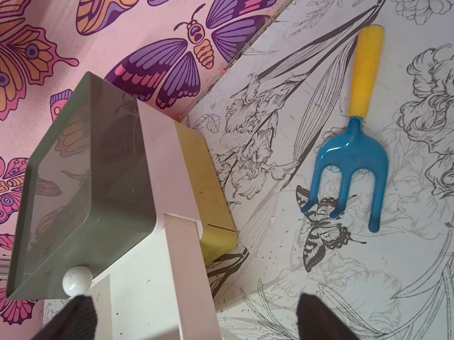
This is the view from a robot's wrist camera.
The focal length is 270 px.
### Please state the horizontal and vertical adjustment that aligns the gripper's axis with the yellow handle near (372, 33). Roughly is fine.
Right 20 cm and up 7 cm

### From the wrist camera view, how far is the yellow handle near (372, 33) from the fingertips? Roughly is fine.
Approximately 34 cm

